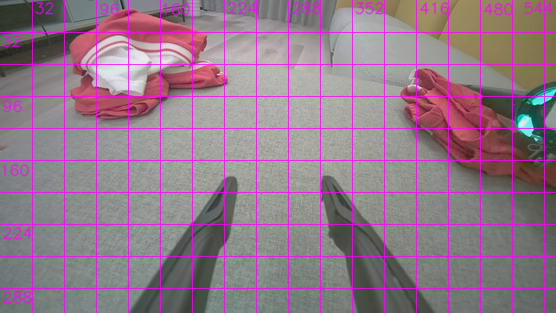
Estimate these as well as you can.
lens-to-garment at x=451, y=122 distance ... 8.0 inches
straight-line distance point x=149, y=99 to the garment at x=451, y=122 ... 12.6 inches
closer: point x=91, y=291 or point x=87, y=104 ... point x=91, y=291
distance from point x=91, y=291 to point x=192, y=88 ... 9.8 inches
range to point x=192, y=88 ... 11.3 inches
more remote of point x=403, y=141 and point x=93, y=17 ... point x=93, y=17
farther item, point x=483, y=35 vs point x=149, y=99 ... point x=483, y=35
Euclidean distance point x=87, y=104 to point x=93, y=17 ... 76.3 inches
